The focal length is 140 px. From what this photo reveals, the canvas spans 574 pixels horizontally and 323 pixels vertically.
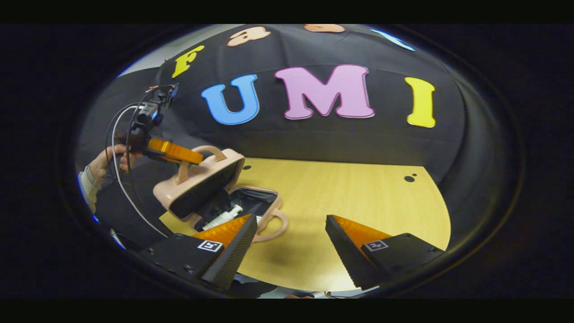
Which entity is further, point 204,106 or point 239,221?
point 204,106

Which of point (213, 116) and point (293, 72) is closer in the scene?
point (293, 72)

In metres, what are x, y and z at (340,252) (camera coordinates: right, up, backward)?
(0.047, -0.081, -0.092)

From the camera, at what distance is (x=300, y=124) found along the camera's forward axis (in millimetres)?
572

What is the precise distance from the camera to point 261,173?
0.704 metres

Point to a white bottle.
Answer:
[224, 216]

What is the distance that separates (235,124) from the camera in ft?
2.201

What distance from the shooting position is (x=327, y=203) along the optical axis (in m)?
0.465

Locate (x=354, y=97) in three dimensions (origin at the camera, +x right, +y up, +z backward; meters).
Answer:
(0.261, 0.330, -0.393)

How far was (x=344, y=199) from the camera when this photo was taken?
46.6cm

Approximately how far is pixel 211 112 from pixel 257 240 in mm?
767

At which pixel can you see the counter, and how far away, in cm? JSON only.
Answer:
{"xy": [358, 197], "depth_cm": 45.7}

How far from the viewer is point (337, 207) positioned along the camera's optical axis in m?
0.443

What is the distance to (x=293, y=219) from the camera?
0.429m

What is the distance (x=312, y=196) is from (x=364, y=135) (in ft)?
1.239

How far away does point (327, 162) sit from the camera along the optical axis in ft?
2.278

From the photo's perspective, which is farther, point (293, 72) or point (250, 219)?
point (293, 72)

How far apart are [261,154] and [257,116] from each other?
0.272 metres

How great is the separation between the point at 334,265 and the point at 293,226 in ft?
0.654
